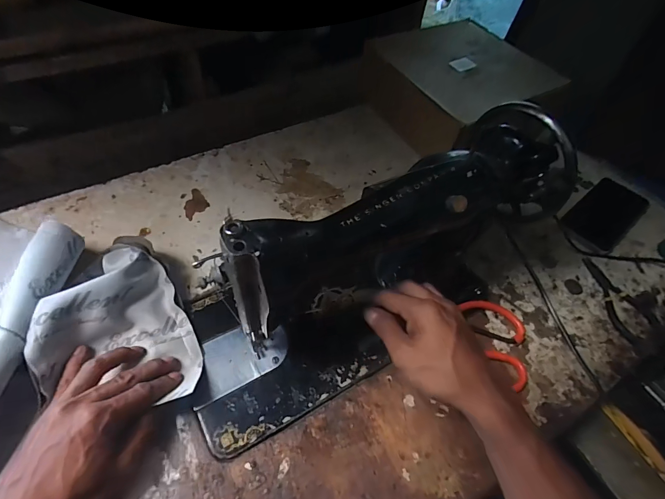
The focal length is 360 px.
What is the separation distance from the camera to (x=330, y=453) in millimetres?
356

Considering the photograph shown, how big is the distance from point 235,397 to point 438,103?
48.5 centimetres

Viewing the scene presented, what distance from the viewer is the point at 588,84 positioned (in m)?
0.68

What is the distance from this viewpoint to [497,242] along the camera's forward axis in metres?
0.51

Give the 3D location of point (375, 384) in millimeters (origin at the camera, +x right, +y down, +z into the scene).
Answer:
(47, 148, 401)

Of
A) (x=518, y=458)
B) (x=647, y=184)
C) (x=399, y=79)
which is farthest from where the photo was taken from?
(x=647, y=184)

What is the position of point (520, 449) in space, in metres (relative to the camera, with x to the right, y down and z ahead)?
(0.145, 0.153, 0.281)

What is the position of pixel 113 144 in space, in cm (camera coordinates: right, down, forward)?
(-35.6, -17.1, 59.2)

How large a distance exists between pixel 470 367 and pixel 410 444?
124 mm

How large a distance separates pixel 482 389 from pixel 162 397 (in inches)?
11.21

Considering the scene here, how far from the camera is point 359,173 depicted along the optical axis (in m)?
0.59

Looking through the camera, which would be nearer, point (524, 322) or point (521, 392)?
point (521, 392)

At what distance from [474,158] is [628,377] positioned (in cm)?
42.6

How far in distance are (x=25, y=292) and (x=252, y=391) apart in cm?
24.4

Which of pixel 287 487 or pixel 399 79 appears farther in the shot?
pixel 399 79

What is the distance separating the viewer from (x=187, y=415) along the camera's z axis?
14.36 inches

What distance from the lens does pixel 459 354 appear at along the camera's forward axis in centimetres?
30.5

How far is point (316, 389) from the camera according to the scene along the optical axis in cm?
39.1

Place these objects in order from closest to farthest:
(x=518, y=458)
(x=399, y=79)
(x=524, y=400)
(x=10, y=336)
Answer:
(x=518, y=458)
(x=10, y=336)
(x=524, y=400)
(x=399, y=79)

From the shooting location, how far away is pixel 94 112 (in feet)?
2.00

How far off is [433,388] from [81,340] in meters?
0.35

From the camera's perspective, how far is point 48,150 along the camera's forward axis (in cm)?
54.5

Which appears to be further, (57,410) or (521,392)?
(521,392)
